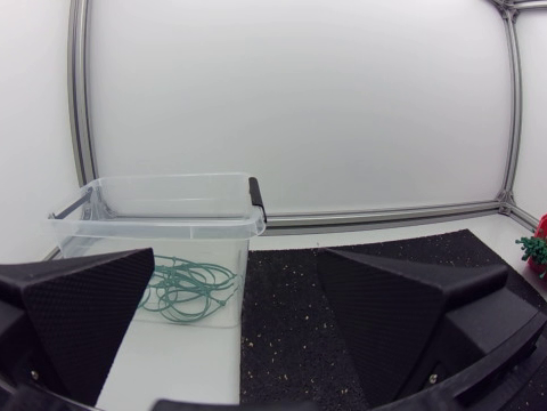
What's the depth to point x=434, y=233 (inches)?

It's about 23.1 inches away.

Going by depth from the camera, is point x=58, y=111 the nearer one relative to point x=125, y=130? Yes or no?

yes

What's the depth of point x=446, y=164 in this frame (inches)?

24.7 inches.

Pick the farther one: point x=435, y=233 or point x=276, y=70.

Point x=435, y=233 is deeper.

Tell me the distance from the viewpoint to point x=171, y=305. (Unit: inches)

Somewhere near 13.2 inches.

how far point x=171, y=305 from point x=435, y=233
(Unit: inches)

It comes to 24.7 inches.

